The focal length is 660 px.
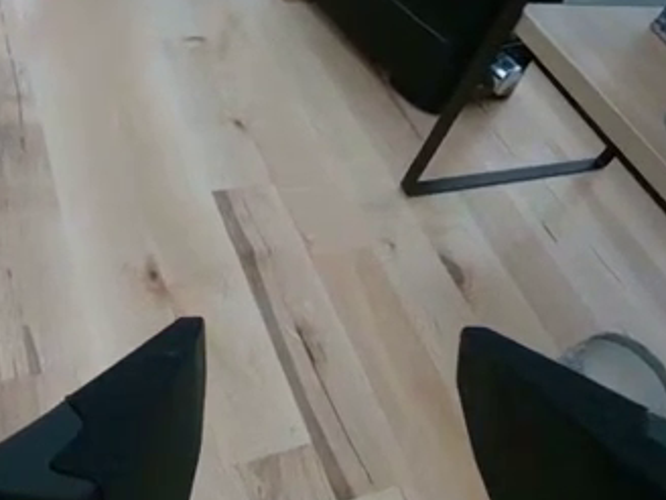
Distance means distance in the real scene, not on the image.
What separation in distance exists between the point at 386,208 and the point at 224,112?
0.425 ft

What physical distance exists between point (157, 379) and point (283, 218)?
328 mm

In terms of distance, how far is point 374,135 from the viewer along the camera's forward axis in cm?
48.7

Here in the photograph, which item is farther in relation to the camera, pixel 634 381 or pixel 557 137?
pixel 557 137

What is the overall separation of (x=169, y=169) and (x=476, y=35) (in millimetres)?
236

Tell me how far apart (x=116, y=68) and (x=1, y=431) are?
26.6 cm

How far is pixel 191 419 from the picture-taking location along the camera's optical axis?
8.9 centimetres

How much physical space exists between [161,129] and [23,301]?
15.4cm

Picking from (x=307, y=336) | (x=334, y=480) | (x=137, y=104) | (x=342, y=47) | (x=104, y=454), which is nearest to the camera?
(x=104, y=454)

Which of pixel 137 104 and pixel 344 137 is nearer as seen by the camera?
pixel 137 104

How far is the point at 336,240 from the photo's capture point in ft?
1.338

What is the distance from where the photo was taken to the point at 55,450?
0.201ft

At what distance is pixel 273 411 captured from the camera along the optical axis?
12.79 inches

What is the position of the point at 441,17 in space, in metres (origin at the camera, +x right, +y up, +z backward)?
(0.077, 0.167, -0.477)

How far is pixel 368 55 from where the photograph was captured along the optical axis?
548 mm

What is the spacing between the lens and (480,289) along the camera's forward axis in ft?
1.387

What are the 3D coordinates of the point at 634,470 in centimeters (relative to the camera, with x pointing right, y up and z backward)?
(2.9, -2.2, -6.7)

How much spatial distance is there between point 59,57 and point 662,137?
366 millimetres

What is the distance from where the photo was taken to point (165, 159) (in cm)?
40.5

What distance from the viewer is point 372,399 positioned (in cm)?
34.8

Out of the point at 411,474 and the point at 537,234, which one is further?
the point at 537,234

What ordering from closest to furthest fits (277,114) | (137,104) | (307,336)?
1. (307,336)
2. (137,104)
3. (277,114)

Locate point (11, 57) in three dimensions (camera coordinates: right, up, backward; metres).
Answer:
(-0.215, 0.128, -0.417)
